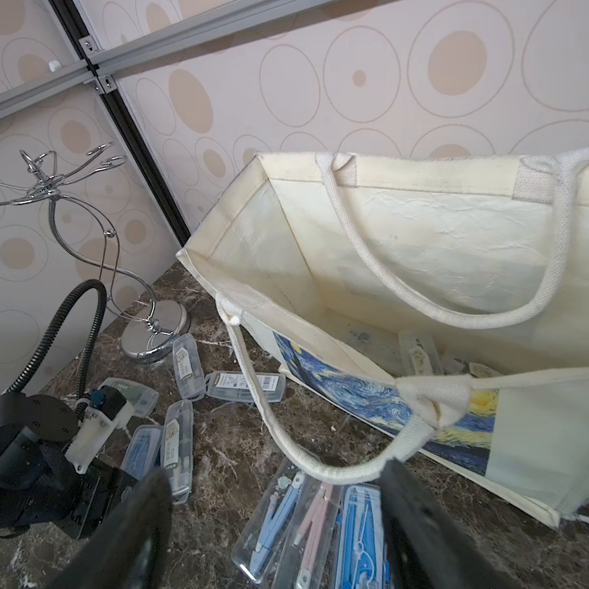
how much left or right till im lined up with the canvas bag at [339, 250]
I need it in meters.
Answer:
Lining my fingers up with the canvas bag at [339, 250] takes a sideways move of 0.079 m to the right.
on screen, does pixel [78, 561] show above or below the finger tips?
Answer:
In the image, pixel [78, 561] is below the finger tips.
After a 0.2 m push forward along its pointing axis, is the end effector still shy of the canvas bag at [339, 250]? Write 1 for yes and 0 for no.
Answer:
1
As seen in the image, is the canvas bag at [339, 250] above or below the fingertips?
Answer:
The canvas bag at [339, 250] appears above the fingertips in the image.
